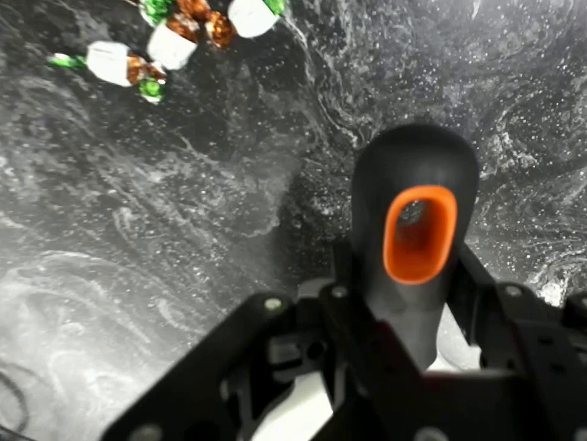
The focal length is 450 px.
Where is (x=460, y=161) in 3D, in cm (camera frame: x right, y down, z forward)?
(4.9, -1.7, 12.9)

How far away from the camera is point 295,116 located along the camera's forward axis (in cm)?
26.3

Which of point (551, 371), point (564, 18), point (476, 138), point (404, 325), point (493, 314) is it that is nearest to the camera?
point (551, 371)

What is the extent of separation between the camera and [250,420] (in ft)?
0.353

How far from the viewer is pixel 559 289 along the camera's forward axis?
13.28 inches

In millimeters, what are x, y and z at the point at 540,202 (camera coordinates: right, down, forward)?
(166, -12, 293)

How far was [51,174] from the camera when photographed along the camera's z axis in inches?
11.48

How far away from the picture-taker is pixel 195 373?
9.4 centimetres

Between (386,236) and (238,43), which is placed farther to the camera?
(238,43)

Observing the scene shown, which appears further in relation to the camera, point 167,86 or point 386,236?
point 167,86

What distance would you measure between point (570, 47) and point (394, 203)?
0.602ft

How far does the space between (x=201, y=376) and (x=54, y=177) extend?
24.7 cm

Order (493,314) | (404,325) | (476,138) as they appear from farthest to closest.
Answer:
(476,138) → (404,325) → (493,314)

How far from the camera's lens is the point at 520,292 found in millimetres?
122

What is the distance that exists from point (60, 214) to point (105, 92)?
0.322 feet

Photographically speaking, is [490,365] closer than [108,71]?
Yes

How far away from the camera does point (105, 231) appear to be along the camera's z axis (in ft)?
1.037

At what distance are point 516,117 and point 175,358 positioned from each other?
32.5 cm

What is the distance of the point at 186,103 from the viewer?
0.260 meters

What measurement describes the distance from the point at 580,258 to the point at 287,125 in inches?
9.27

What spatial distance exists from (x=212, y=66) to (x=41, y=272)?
20.8cm

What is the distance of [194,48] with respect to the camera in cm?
23.2

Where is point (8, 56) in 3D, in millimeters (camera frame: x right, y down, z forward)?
(-152, -88, 249)
